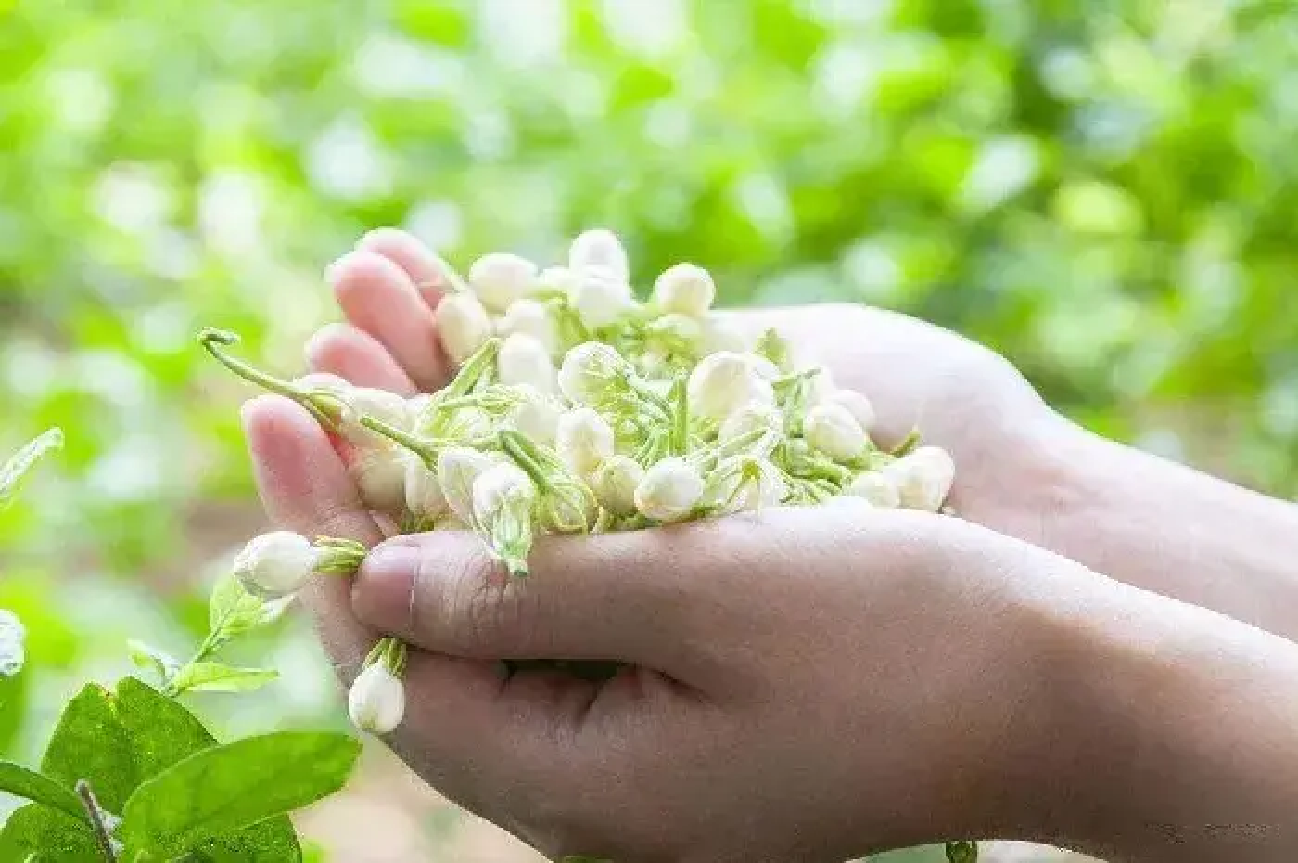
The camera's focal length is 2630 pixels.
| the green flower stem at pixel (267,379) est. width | 0.3 cm |
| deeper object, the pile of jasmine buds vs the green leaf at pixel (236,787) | the pile of jasmine buds |
